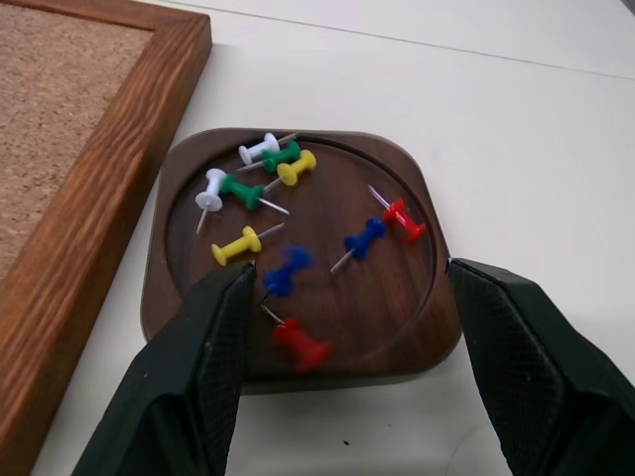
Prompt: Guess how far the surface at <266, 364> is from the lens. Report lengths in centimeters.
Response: 9.9

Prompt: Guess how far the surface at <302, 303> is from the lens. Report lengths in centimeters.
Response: 11.2

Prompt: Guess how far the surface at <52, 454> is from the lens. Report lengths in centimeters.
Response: 8.8

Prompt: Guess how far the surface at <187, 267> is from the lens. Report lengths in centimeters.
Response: 11.1

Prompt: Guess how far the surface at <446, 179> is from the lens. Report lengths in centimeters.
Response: 16.4

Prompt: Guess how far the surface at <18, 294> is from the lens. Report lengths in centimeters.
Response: 9.3

